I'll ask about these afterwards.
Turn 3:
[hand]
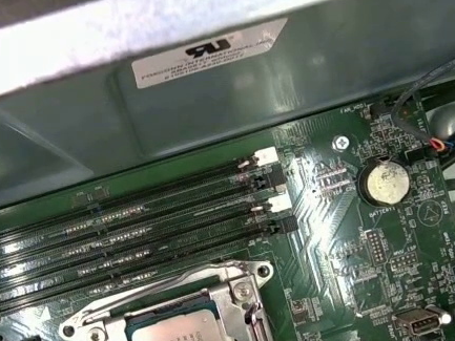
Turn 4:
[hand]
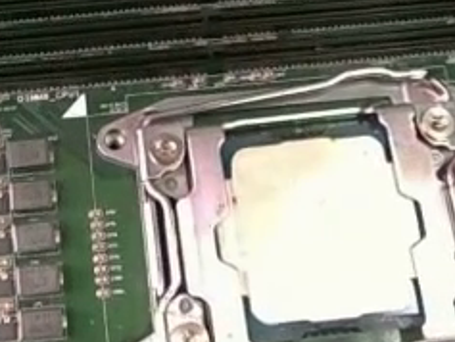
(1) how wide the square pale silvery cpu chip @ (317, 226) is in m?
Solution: 0.050
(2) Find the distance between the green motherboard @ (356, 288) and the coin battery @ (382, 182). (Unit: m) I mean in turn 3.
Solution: 0.051
